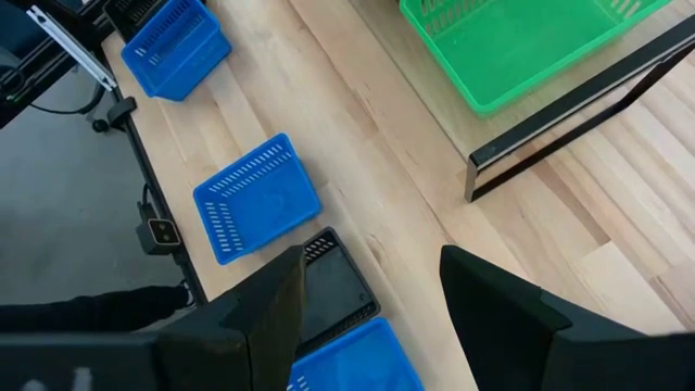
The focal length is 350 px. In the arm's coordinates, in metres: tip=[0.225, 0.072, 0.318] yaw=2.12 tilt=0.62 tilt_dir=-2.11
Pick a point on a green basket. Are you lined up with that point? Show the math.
Green basket: at (503, 42)
Spot straight below the gripper: (443, 261)
Error right in the picture ≈ 0.085 m
Error up in the picture ≈ 0.268 m
Picture right, in the arm's axes = (cos(yaw), sin(yaw)) = (cos(2.12), sin(2.12)) = (-0.522, 0.853)
Picture up, in the arm's axes = (-sin(yaw), cos(yaw)) = (-0.853, -0.522)
Move = error right × picture right + error up × picture up = 0.085 × (-0.522, 0.853) + 0.268 × (-0.853, -0.522) = (-0.273, -0.067) m
New position = tip + move = (0.225, 0.072) + (-0.273, -0.067) = (-0.048, 0.005) m
Distance to move = √((-0.273)² + (-0.067)²) = 0.281 m
Lined up (within 0.02 m)? 0.281 ≥ 0.02, so no
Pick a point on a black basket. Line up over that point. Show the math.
Black basket: at (319, 248)
Spot straight below the gripper: (443, 261)
Error right in the picture ≈ -0.149 m
Error up in the picture ≈ 0.016 m
Picture right, in the arm's axes = (cos(yaw), sin(yaw)) = (cos(2.12), sin(2.12)) = (-0.522, 0.853)
Picture up, in the arm's axes = (-sin(yaw), cos(yaw)) = (-0.853, -0.522)
Move = error right × picture right + error up × picture up = -0.149 × (-0.522, 0.853) + 0.016 × (-0.853, -0.522) = (0.064, -0.135) m
New position = tip + move = (0.225, 0.072) + (0.064, -0.135) = (0.289, -0.063) m
Distance to move = √(0.064² + (-0.135)²) = 0.149 m
Lined up already (within 0.02 m)? 0.149 ≥ 0.02, so no
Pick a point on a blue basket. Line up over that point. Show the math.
Blue basket: at (256, 200)
Spot straight below the gripper: (443, 261)
Error right in the picture ≈ -0.259 m
Error up in the picture ≈ 0.087 m
Picture right, in the arm's axes = (cos(yaw), sin(yaw)) = (cos(2.12), sin(2.12)) = (-0.522, 0.853)
Picture up, in the arm's axes = (-sin(yaw), cos(yaw)) = (-0.853, -0.522)
Move = error right × picture right + error up × picture up = -0.259 × (-0.522, 0.853) + 0.087 × (-0.853, -0.522) = (0.061, -0.266) m
New position = tip + move = (0.225, 0.072) + (0.061, -0.266) = (0.286, -0.194) m
Distance to move = √(0.061² + (-0.266)²) = 0.273 m
Lined up already (within 0.02 m)? 0.273 ≥ 0.02, so no
